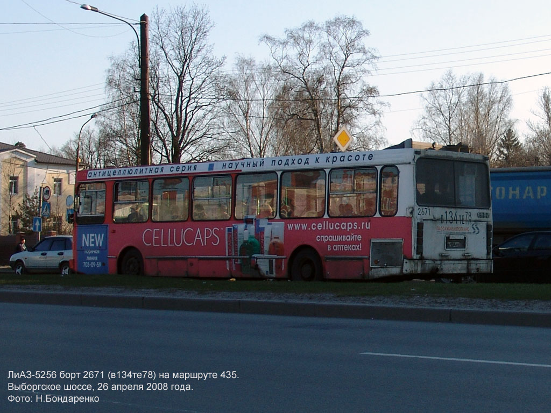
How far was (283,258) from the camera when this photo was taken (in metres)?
18.0

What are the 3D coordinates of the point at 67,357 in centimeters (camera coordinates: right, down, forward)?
(-227, 165, 846)

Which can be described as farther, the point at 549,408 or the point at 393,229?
the point at 393,229

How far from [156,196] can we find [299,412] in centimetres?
1501

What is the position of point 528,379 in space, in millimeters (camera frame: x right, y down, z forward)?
(2291, 1569, 7023)

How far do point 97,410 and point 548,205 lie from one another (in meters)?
20.1

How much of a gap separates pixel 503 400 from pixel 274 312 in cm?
745

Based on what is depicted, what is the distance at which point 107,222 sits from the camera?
21.2 meters

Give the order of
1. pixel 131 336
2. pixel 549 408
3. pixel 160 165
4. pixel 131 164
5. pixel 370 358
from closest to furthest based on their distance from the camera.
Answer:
pixel 549 408, pixel 370 358, pixel 131 336, pixel 160 165, pixel 131 164

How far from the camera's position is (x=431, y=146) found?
17125mm

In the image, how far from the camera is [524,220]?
23.9 metres

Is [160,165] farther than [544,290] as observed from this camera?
Yes

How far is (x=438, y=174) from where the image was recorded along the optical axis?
1655 cm

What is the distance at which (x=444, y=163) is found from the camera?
1669 centimetres

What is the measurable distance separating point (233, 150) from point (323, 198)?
34.9 meters

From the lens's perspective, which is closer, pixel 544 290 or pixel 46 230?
pixel 544 290

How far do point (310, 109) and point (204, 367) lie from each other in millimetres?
45182

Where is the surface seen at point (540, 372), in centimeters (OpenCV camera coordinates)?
(251, 158, 733)

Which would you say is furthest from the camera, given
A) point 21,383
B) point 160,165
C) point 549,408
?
point 160,165

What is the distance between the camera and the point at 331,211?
56.7ft

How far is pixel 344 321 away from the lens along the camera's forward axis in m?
12.1

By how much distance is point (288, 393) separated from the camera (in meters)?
6.50

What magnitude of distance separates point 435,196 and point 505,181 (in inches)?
351
